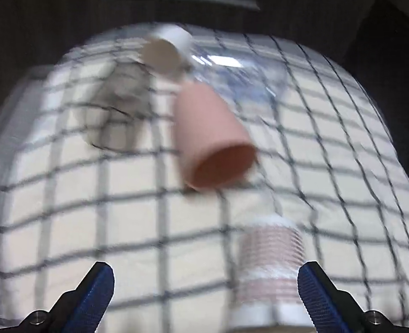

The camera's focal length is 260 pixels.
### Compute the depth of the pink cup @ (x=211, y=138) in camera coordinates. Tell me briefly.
22.0 centimeters or so.

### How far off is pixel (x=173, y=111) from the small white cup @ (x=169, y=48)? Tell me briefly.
Around 11.2 centimeters.

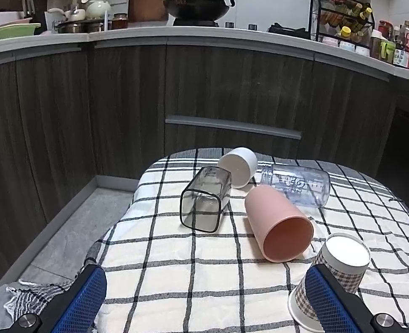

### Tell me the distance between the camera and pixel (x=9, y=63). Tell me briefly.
59.6 centimeters or so.

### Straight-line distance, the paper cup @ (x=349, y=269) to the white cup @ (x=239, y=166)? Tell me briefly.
roughly 30.1 centimeters

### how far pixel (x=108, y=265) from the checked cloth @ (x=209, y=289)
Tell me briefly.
Around 12.9 centimeters.

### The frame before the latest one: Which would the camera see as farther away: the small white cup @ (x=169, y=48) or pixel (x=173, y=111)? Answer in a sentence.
That's the small white cup @ (x=169, y=48).

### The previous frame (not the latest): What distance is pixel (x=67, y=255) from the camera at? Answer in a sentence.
I'd say 20.6 centimeters.

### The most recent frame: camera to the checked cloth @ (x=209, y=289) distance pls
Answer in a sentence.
It's 27.2 centimeters away.

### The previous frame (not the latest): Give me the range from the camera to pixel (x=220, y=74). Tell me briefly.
36.1 centimeters, roughly.

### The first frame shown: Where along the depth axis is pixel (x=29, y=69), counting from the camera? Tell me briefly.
Looks like 96.9 centimeters.

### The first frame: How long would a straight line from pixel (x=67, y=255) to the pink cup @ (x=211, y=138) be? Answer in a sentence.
That's roughly 17.0 centimeters.

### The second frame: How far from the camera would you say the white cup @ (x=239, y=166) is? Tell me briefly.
Somewhere near 47.0 centimeters.

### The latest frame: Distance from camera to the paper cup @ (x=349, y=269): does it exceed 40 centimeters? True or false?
false

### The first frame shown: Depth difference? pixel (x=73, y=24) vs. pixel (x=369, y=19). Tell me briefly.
12.3 centimeters more distance.

